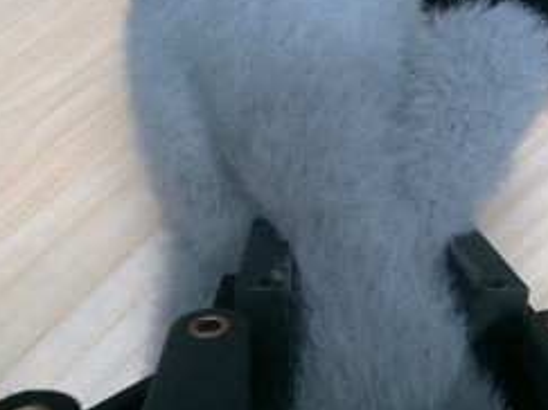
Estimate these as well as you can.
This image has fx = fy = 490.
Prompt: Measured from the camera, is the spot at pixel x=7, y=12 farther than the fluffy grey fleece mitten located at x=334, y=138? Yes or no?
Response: Yes.

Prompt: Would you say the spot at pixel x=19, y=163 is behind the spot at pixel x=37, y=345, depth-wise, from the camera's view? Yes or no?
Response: Yes.

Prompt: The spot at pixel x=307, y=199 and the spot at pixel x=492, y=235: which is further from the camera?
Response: spot at pixel x=492, y=235

